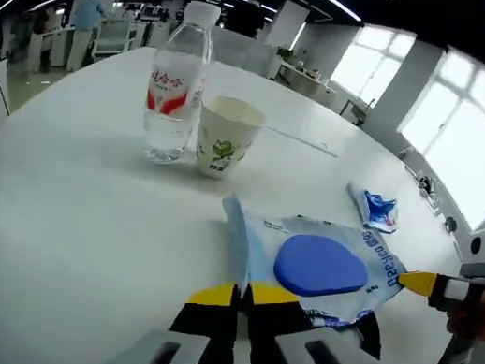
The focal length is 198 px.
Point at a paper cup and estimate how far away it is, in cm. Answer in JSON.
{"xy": [226, 136], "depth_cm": 18.6}
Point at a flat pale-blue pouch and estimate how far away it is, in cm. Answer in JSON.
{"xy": [260, 244], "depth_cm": 17.0}
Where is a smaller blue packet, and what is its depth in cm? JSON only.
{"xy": [376, 209], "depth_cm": 32.5}
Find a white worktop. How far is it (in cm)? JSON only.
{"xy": [77, 217], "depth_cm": 13.2}
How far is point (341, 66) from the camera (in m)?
3.242
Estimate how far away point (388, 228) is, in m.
0.326
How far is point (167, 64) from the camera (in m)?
0.135
